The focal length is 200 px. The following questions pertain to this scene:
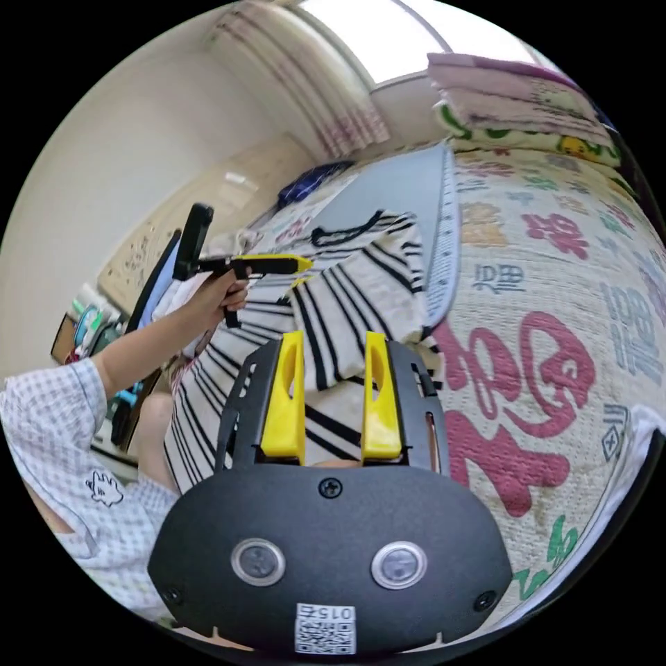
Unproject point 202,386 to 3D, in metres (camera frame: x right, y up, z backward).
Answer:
(-0.372, -0.133, -0.469)

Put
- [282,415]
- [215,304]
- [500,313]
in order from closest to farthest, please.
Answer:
[282,415], [500,313], [215,304]

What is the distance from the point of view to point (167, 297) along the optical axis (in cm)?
57.7

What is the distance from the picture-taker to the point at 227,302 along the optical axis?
283 mm

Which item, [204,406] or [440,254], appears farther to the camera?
[204,406]

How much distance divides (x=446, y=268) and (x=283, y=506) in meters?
0.37

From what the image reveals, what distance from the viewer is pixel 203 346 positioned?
65.5 centimetres

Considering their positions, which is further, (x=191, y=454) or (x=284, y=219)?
(x=284, y=219)

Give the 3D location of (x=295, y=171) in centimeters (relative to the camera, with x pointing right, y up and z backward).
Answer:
(-43.4, 186.9, -168.2)

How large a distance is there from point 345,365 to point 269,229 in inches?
50.06

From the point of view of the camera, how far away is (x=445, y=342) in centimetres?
24.4

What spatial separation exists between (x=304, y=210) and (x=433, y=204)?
86.0cm

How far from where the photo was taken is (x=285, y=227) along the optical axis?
0.99 m

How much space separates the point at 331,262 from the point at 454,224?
30.7cm

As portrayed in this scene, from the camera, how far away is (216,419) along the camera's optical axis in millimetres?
365

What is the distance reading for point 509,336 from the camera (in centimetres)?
19.4

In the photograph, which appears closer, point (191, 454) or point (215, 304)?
point (215, 304)

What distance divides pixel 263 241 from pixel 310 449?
118.4 centimetres

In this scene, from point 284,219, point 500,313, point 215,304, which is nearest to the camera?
point 500,313

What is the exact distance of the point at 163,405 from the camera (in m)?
0.54

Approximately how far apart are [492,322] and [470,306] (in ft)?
0.14

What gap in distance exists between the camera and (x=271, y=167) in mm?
1524

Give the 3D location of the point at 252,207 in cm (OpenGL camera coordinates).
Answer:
(-77.4, 125.2, -152.1)
